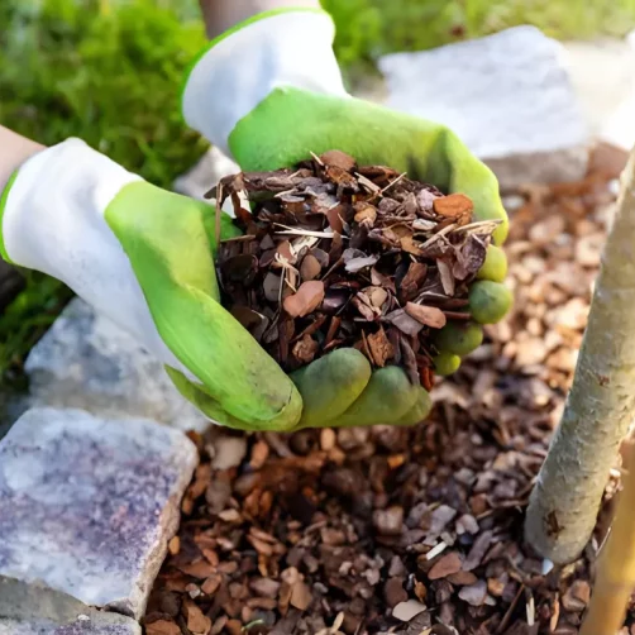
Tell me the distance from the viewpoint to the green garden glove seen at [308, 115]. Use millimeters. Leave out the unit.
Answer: 678
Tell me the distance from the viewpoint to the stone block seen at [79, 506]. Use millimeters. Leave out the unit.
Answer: 637
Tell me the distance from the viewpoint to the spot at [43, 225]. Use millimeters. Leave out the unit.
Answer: 622
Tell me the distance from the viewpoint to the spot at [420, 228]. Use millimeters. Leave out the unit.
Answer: 633
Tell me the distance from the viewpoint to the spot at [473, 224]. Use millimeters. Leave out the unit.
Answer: 637
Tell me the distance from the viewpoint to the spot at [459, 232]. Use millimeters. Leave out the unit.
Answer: 633
